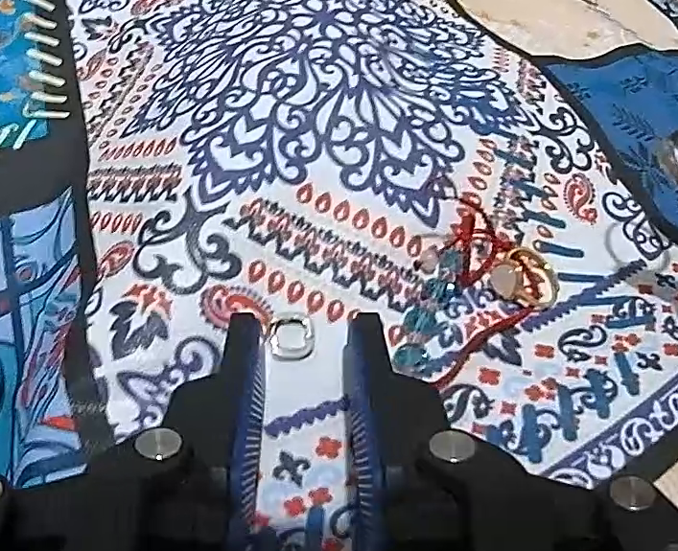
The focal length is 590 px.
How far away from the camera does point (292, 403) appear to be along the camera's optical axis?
0.123 m

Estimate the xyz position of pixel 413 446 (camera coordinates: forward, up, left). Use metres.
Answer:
(0.086, -0.026, -0.011)

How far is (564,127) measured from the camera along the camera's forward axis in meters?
0.181

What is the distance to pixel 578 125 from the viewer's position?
18.4cm

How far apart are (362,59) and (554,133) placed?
0.068m

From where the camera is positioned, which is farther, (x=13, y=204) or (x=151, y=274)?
(x=13, y=204)

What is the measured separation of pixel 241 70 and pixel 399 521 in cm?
13.0

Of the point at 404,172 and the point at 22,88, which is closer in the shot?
the point at 404,172

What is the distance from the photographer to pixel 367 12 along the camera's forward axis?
182 mm

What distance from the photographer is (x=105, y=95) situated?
194 millimetres

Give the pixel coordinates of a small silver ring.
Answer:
(289, 337)

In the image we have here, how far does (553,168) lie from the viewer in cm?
17.2

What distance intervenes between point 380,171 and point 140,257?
0.065m

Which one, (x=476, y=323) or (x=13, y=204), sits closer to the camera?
(x=476, y=323)

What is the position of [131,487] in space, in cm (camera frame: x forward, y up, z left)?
(7.3, -3.0, 2.7)

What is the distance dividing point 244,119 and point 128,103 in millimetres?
61

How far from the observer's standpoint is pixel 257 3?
178 millimetres

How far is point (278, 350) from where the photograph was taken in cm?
12.8
